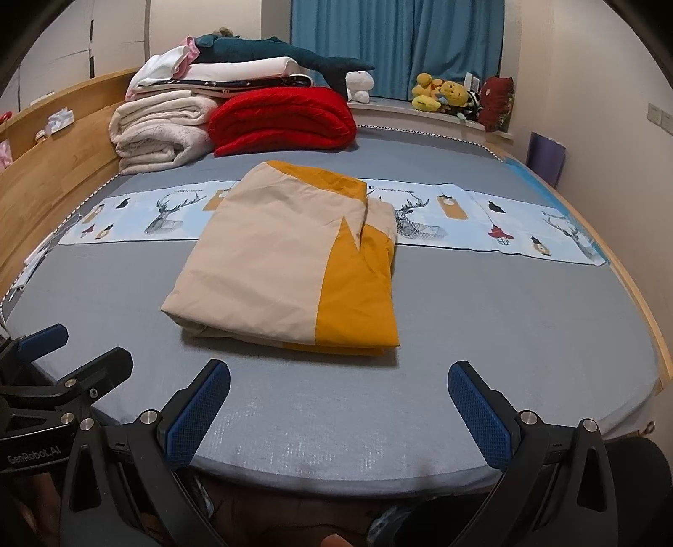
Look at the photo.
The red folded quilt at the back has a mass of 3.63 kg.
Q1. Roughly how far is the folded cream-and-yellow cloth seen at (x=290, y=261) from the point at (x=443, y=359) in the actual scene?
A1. Roughly 23.5 centimetres.

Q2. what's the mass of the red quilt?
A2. 3.63 kg

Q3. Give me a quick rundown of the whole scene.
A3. A beige and mustard folded fabric item sits in the middle of a grey-covered surface that looks like a bed, on top of a white strip printed with deer. Folded bedding is piled at the back left, including a bright red one, and plush toys sit by a window with blue curtains. Black gripper jaws with blue pads reach in from the bottom of the frame.

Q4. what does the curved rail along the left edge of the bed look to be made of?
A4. It looks like it's made of light-coloured wood.

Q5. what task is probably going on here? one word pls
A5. Folding

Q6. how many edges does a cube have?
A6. 12 edges

